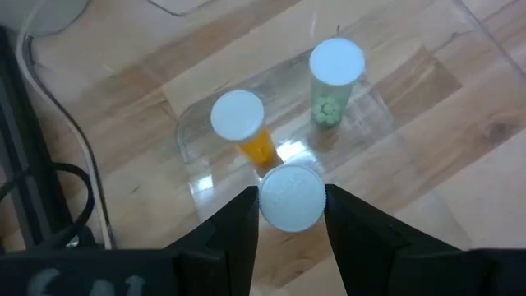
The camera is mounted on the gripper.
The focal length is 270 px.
width of the white bottle cap located at (238, 110)? A rough figure will do. 27 mm
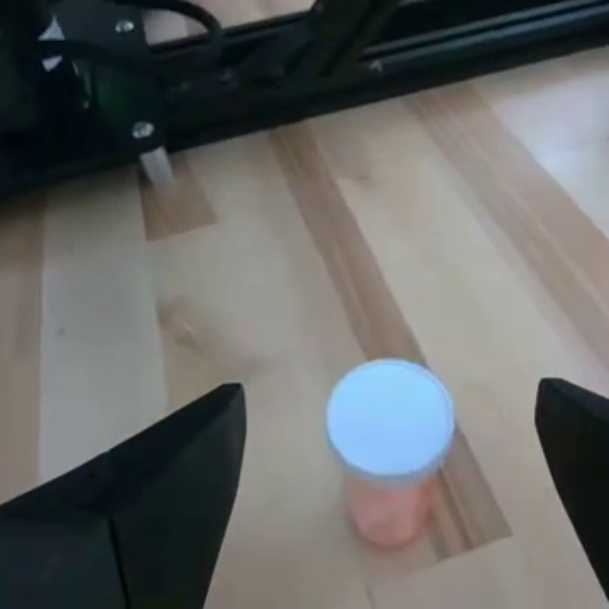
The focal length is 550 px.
width of the white cap located at (389, 403)? A rough figure will do. 25 mm
